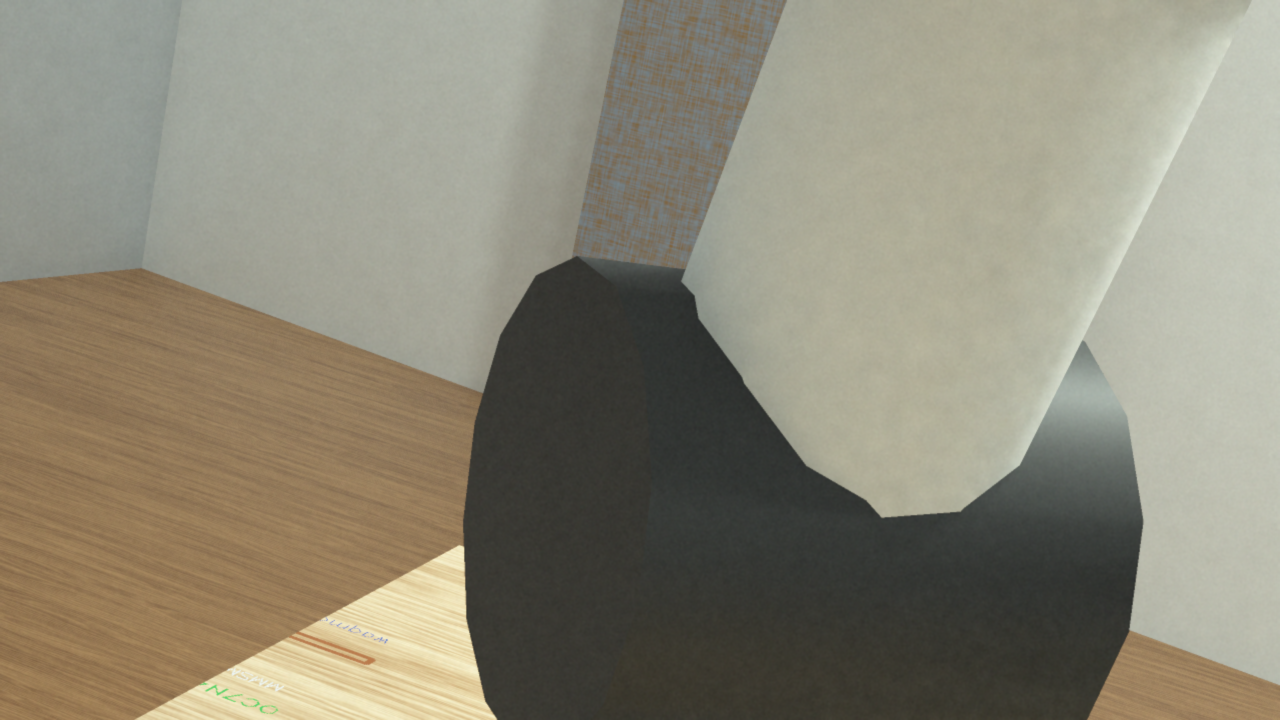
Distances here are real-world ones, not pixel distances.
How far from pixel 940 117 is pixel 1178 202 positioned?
3.281 meters

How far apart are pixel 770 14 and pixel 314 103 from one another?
1207 millimetres

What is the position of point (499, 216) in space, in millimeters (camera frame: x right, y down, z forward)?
(-282, -288, 4192)

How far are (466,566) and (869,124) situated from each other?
151mm

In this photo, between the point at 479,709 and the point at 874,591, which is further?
the point at 479,709

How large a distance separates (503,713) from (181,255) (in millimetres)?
4319

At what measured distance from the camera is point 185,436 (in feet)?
11.804

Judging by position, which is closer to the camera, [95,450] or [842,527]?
[842,527]

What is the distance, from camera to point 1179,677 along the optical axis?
3.446 meters

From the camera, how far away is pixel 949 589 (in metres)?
0.397

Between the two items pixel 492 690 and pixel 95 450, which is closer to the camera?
pixel 492 690

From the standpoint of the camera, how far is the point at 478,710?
2.578 feet

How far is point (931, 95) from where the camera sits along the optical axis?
350 millimetres

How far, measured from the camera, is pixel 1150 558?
360.0 cm

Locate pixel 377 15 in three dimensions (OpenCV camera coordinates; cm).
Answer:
(-53.9, -70.7, 428.8)

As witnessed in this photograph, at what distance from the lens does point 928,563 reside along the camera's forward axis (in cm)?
39.5

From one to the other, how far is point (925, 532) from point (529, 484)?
8.3 cm

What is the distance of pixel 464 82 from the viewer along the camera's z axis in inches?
165.32

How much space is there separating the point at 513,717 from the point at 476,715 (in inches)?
14.43

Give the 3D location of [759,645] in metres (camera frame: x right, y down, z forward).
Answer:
(0.022, 0.053, 0.385)

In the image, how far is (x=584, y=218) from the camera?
3781mm

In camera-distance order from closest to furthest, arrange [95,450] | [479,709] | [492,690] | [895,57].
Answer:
[895,57]
[492,690]
[479,709]
[95,450]

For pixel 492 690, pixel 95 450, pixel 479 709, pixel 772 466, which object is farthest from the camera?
pixel 95 450
